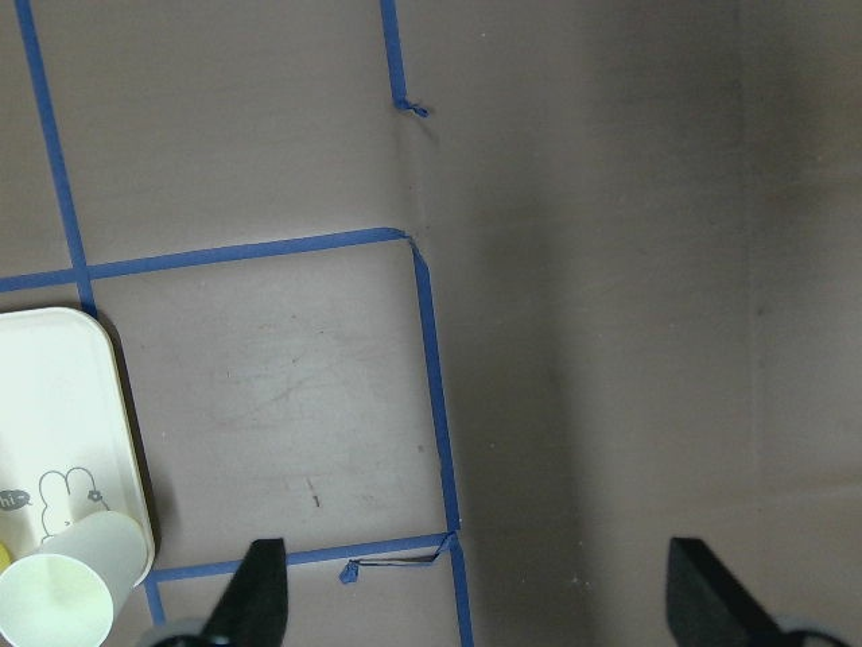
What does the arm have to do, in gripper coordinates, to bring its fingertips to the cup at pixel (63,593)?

left by 282 millimetres; down by 167 millimetres; forward by 269 millimetres

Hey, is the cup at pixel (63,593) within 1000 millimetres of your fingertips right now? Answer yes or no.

yes

